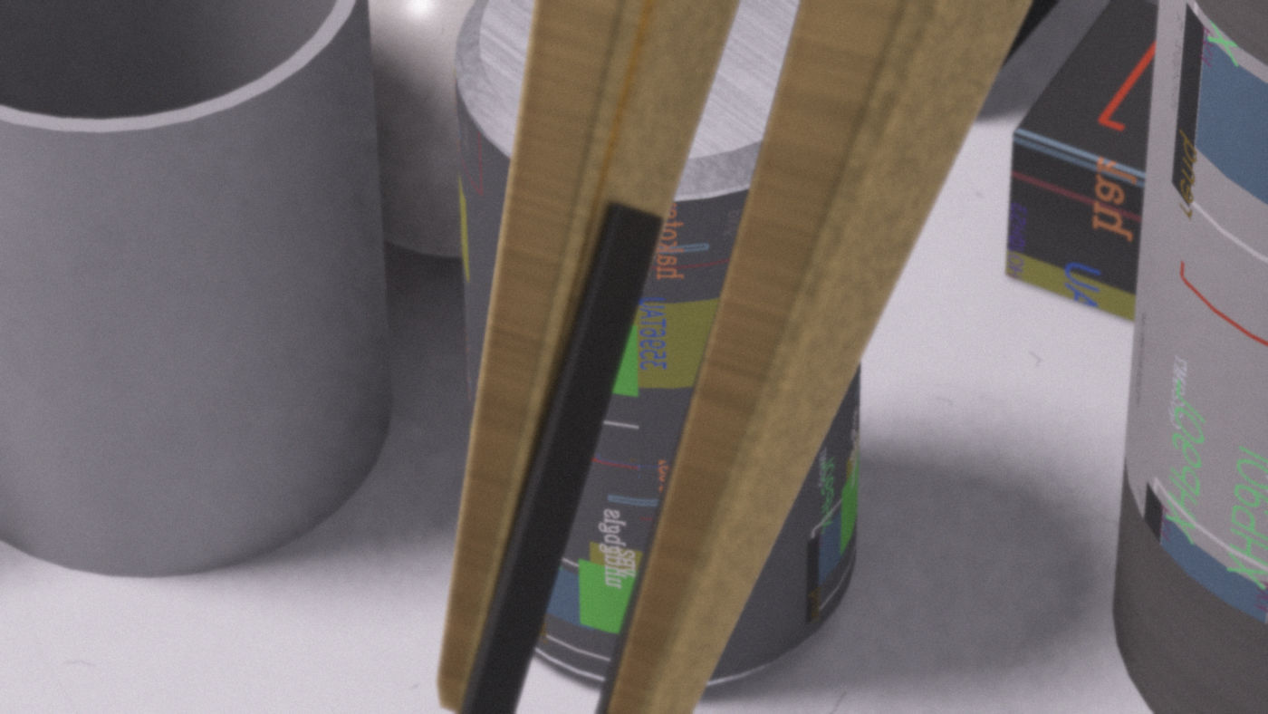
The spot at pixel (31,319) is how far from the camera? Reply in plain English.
886 millimeters from the camera.
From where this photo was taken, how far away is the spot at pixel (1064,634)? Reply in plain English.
Somewhere near 915 millimeters.
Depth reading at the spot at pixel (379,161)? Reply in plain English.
Depth: 944 millimeters.
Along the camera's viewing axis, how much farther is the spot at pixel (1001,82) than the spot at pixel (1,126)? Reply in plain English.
The spot at pixel (1001,82) sits 160 millimeters further back.
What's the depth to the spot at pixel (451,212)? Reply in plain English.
About 948 millimeters from the camera.
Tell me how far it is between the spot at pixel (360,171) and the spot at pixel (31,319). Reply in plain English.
Just about 61 millimeters.
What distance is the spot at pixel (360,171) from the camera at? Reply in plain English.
898 millimeters from the camera.
